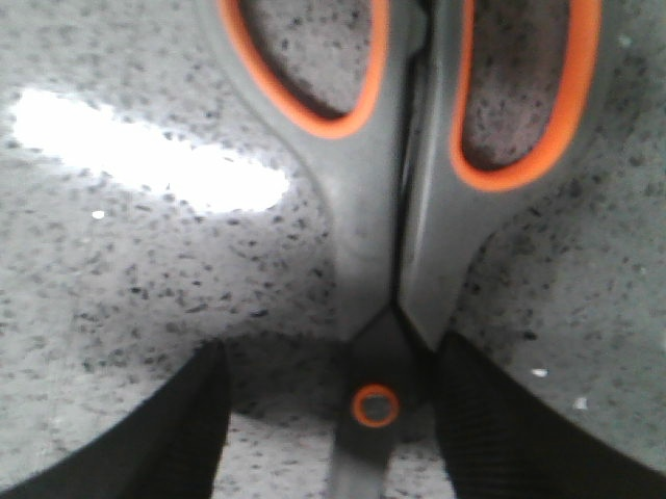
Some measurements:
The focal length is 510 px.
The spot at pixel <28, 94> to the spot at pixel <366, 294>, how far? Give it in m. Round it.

My estimate is 0.08 m.

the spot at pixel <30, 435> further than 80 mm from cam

Yep

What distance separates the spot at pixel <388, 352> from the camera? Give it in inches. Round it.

5 in or so.

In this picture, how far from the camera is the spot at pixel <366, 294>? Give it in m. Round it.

Approximately 0.11 m.

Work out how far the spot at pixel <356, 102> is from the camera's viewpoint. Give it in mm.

Approximately 108 mm.

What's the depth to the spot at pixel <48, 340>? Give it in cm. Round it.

12 cm.

